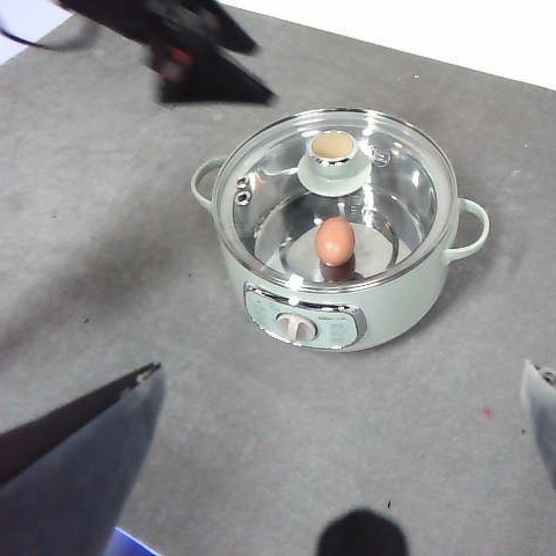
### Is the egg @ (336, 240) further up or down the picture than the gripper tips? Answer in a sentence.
In the picture, the egg @ (336, 240) appears further up.

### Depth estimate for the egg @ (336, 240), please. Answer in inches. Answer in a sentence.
The distance between the camera and the egg @ (336, 240) comes out to 21 in.

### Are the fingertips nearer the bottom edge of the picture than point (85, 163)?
Yes.

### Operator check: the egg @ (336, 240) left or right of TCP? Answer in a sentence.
Relative to my fingers, the egg @ (336, 240) is on my left.

